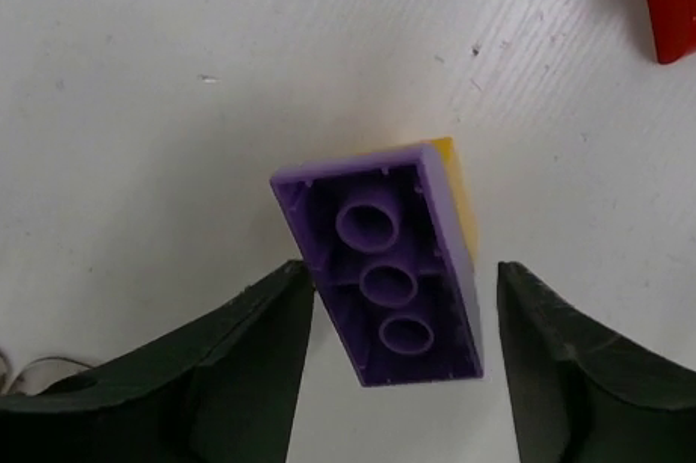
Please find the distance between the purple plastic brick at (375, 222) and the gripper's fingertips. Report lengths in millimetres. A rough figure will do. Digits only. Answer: 28
